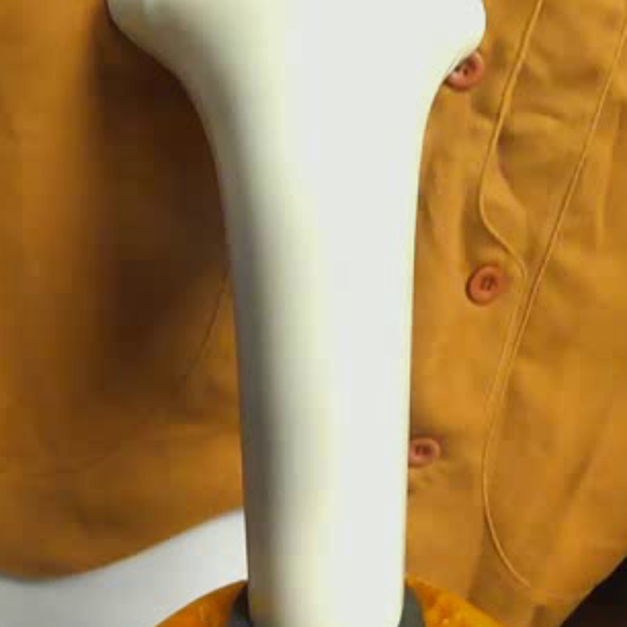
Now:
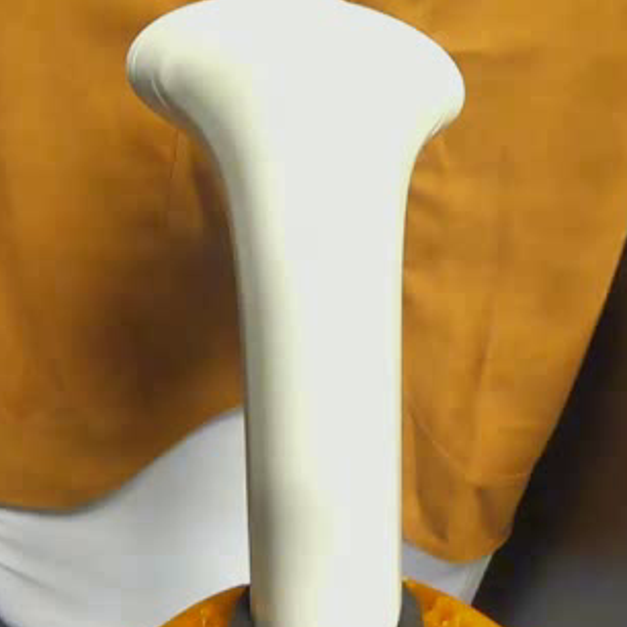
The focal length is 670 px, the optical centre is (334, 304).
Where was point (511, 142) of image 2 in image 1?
out of view
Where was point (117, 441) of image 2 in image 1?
[105, 519]
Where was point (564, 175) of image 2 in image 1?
out of view
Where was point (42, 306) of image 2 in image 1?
[34, 340]
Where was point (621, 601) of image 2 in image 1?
out of view
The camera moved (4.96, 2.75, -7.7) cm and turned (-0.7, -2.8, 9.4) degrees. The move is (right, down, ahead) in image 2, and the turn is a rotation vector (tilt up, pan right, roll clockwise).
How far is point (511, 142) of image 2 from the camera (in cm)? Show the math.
Match in image 1: out of view, so can't triangulate
Depth by eye: about 29.8 cm
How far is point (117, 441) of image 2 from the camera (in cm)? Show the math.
Match in image 1: (105, 519)
Lens distortion: too large to triangulate
Depth by eye: about 32.9 cm
